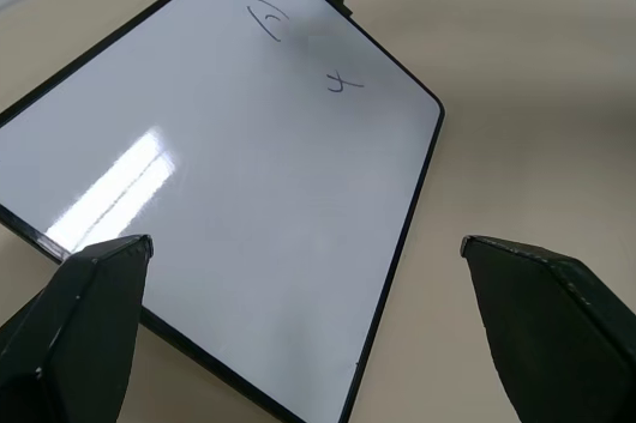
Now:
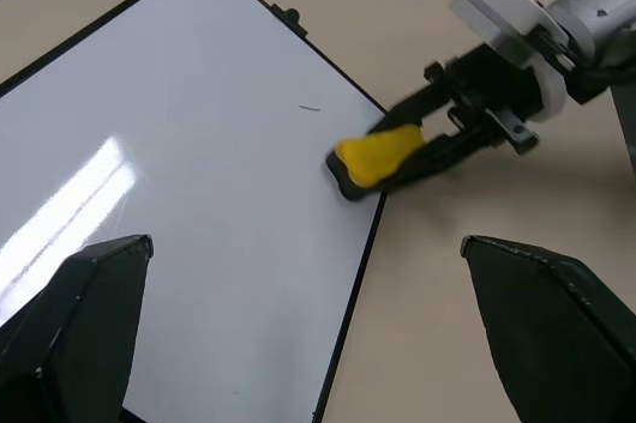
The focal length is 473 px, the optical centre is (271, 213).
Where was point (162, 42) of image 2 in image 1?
[219, 20]
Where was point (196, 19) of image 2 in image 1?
out of view
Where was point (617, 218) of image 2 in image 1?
out of view
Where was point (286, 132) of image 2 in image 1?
[332, 107]
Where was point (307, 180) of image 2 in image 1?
[352, 152]
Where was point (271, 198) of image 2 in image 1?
[319, 167]
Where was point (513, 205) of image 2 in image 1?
[550, 182]
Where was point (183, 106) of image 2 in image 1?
[238, 79]
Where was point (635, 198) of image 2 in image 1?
out of view
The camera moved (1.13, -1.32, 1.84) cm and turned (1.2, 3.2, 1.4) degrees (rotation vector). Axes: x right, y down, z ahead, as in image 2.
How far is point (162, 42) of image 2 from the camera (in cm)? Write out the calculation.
In image 1: (219, 20)
Lens distortion: small
With the camera's turn undone = (219, 20) rotated by (-1.2, -3.2, -1.4) degrees = (188, 32)
Shift in x = 188 − 162 = 26 px
Pixels from centre = 188 − 271 = -83 px
Depth = (focal length × move right − pixels from centre × move ahead) ÷ shift = (473 × 1.13 − (-83) × 1.84) ÷ 26 = (534.49 − (-152.72)) ÷ 26 = 687.21 ÷ 26 = 26.4 cm
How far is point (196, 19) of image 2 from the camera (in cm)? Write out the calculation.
In image 1: out of view, so can't triangulate
Depth ≈ 28.5 cm
